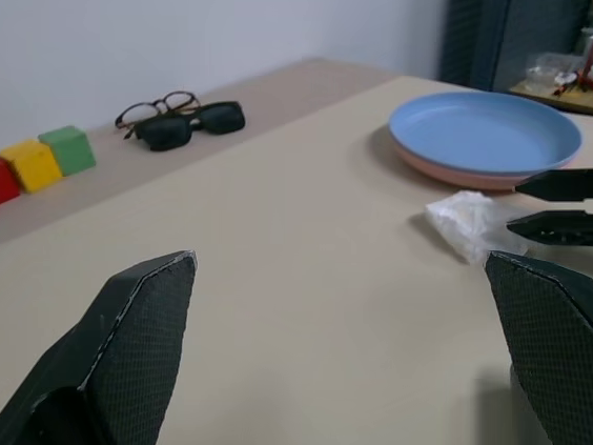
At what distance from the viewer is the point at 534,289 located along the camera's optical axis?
81mm

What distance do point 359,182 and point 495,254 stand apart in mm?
319

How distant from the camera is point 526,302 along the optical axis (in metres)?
0.084

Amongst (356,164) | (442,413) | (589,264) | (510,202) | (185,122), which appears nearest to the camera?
(442,413)

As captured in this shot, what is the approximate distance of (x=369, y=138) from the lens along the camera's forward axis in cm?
49.8

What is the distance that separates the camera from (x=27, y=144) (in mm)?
451

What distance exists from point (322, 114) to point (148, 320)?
525 mm

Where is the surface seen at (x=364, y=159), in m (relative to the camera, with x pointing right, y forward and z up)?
(0.074, 0.454, 0.069)

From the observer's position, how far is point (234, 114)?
543 millimetres

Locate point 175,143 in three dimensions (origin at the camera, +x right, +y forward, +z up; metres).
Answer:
(-0.149, 0.512, 0.097)

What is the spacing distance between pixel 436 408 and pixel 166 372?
184 mm

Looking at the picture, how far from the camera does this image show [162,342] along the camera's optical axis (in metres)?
0.080

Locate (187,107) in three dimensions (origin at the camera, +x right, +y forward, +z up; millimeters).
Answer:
(-160, 613, 169)

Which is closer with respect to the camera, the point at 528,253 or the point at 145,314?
the point at 145,314

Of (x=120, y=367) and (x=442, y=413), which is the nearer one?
(x=120, y=367)

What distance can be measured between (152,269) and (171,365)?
0.066ft

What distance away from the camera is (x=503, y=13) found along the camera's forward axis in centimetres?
93.1

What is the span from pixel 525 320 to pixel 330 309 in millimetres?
200

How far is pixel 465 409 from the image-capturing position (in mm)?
217

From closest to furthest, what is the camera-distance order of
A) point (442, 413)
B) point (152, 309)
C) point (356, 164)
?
point (152, 309) → point (442, 413) → point (356, 164)

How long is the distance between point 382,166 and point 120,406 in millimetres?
402

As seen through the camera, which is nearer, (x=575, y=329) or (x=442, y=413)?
(x=575, y=329)

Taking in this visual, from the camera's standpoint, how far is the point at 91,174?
0.471 m
